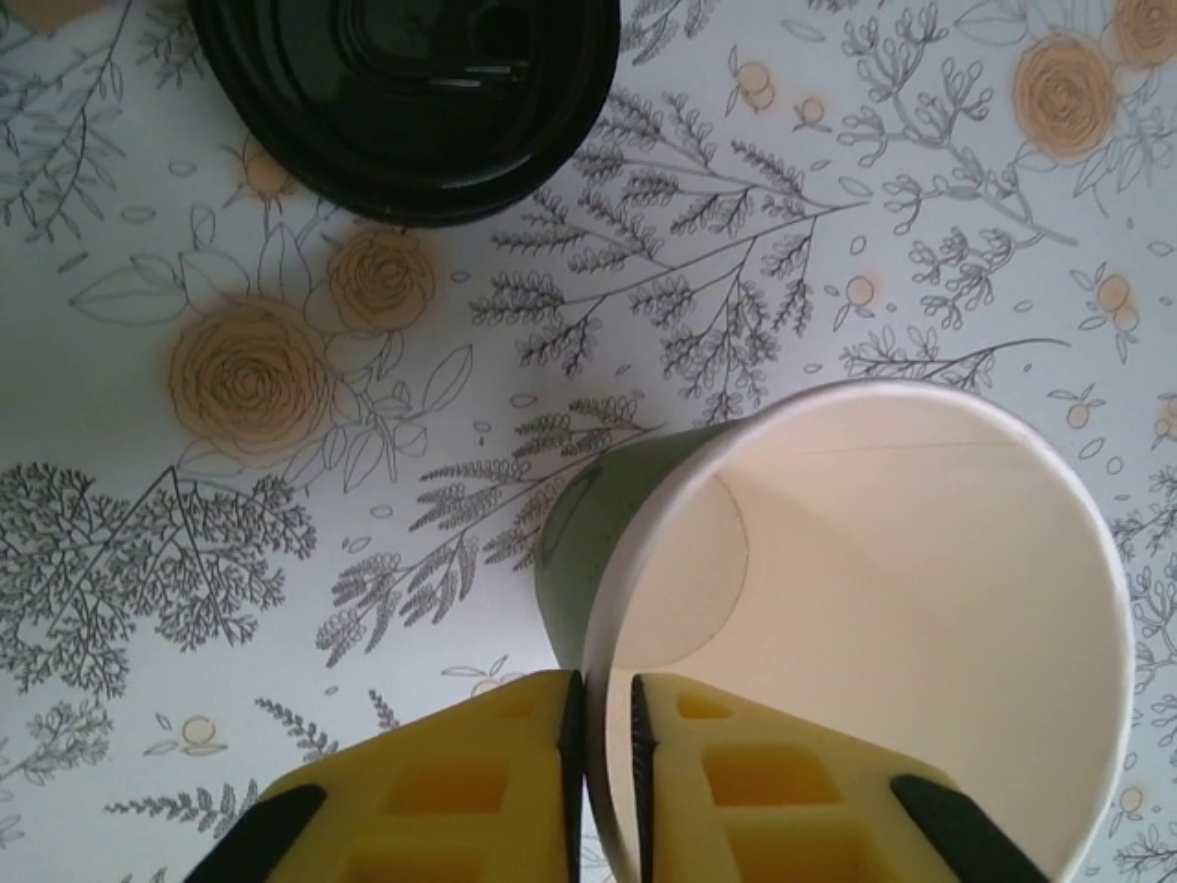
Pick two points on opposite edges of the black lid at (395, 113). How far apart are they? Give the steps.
Physical size ≈ 7.7 cm
Opposite edges: (239, 113), (598, 113)
Size in pixels = 598 - 239 = 359 px
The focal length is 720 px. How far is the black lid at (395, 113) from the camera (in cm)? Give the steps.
Depth = focal length * physical size / size in pixels = 720 * 7.7 / 359 = 15.4 cm
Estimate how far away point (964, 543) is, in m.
0.127
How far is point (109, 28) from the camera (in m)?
0.171
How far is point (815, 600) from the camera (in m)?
0.163
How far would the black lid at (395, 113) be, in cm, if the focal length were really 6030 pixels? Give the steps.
Depth = focal length * physical size / size in pixels = 6030 * 7.7 / 359 = 129.3 cm
